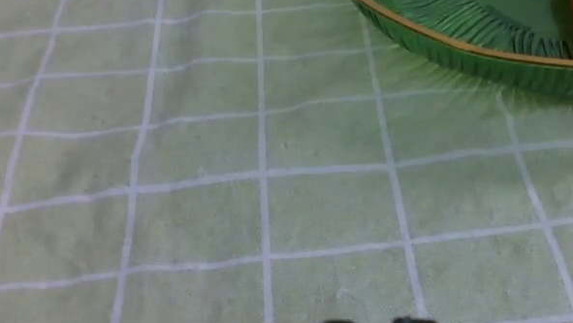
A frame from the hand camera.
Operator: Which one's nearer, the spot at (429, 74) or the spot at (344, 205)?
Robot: spot at (344, 205)
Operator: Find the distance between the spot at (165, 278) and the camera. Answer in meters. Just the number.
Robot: 0.292
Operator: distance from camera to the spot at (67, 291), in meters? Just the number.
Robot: 0.292
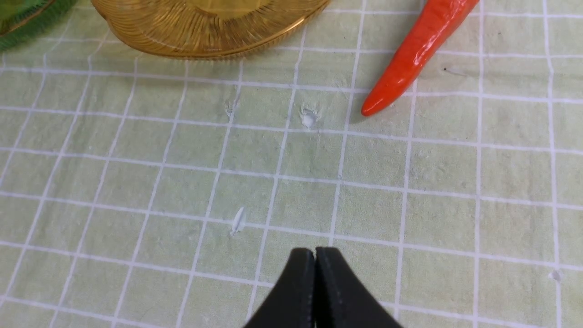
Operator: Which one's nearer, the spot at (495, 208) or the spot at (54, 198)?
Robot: spot at (495, 208)
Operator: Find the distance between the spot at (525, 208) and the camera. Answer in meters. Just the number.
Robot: 0.291
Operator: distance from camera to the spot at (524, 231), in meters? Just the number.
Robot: 0.286
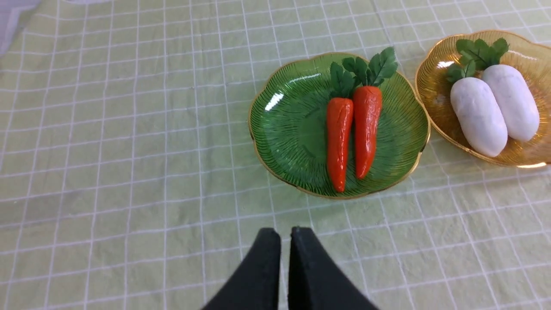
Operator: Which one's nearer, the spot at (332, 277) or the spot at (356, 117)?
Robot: spot at (332, 277)
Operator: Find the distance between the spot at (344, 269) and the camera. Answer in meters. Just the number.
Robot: 0.474
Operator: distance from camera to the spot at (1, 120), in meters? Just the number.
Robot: 0.607
